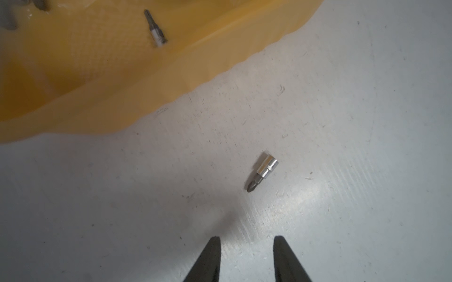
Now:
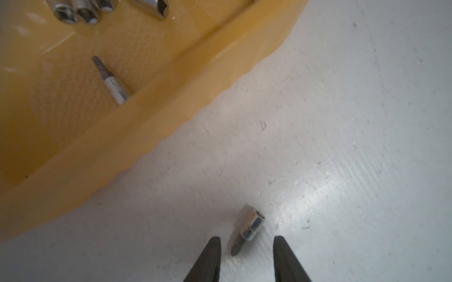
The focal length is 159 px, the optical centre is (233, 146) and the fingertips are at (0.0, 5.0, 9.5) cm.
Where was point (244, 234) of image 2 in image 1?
[260, 172]
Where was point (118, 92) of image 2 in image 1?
[161, 42]
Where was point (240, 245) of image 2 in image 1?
[256, 182]
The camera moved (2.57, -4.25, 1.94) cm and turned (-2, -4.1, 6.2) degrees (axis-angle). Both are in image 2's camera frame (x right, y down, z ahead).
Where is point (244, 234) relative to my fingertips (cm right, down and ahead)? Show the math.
Match in image 1: (260, 172)
Lens distortion: small
Without the rotation = (260, 172) rotated by (2, 4.1, -6.2) degrees = (274, 163)
Parallax in y = 163 - 234 = -71 px
Pixels from centre = 163 - 146 = 17 px
Depth = (focal length * move down - pixels from centre * move ahead) / parallax = (159 * (-4.25) - 17 * 1.94) / (-71) = (-675.75 - 32.98) / (-71) = -708.73 / (-71) = 10.0 cm
Right of the camera: about 0.7 cm
Down from the camera: about 5.2 cm
Offset = (right, down, depth) - fingertips = (0.7, 5.2, 10.0) - (0.0, 5.0, 9.5) = (0.7, 0.2, 0.5) cm
Between the fingers? yes
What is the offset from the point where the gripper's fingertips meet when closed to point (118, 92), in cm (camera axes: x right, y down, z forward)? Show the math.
Match in image 1: (161, 42)
Lens distortion: small, but non-square pixels can throw off triangulation
Depth: about 10.0 cm
Right of the camera: about -7.3 cm
Down from the camera: about -3.2 cm
Offset = (right, down, depth) - fingertips = (-7.3, -3.2, 10.0) - (0.0, 5.0, 9.5) = (-7.3, -8.2, 0.5) cm
Between the fingers? no
